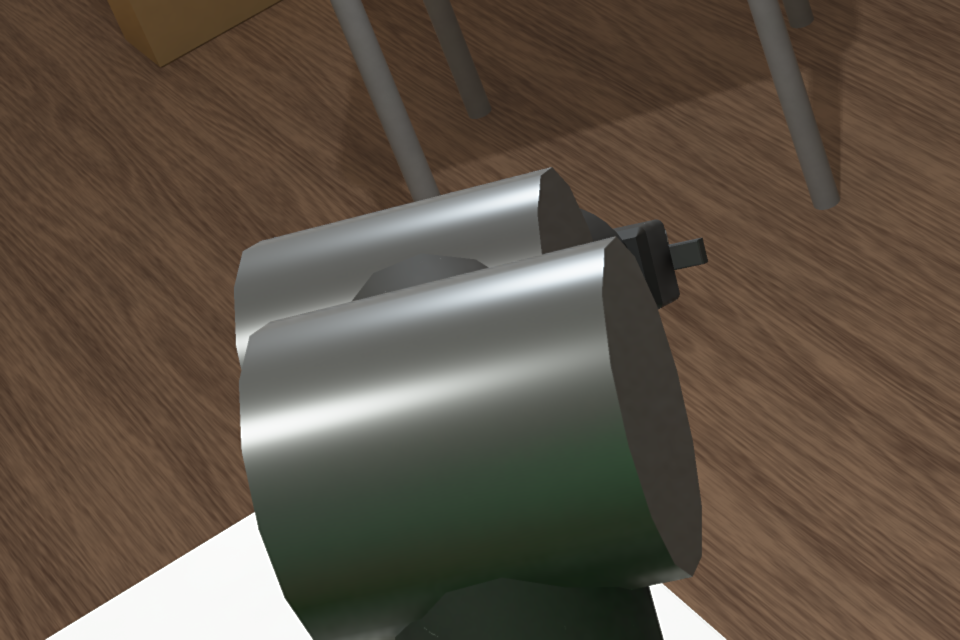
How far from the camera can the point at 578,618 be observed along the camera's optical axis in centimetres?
68.0

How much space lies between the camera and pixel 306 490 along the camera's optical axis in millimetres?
671

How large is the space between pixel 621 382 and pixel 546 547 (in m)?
0.045

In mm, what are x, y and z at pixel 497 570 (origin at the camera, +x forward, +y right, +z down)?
(673, 4, 62)

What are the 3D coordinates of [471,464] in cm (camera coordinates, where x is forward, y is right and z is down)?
(66.0, -0.2, 3.5)

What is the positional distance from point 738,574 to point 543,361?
5.481 feet

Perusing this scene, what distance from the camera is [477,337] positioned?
0.668 m

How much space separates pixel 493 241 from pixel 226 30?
276.4cm

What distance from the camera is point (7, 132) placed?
11.464 ft

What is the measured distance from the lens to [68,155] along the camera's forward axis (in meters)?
3.381

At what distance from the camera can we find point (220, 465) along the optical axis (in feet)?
8.871

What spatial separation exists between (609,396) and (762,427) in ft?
5.978

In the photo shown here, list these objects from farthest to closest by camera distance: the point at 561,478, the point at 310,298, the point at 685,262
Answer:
the point at 685,262 > the point at 310,298 > the point at 561,478

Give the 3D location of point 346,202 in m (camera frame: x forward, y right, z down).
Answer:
(3.050, -0.150, -0.132)

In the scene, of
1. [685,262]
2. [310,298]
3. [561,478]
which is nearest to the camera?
[561,478]

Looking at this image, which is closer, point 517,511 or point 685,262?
point 517,511

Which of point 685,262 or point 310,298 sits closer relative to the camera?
point 310,298

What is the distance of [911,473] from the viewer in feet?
7.663

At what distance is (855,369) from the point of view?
97.73 inches

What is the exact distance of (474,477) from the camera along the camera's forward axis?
66.0 centimetres

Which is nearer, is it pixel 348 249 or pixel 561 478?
pixel 561 478

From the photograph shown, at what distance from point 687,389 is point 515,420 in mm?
1896

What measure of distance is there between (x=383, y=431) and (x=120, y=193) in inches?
103.26
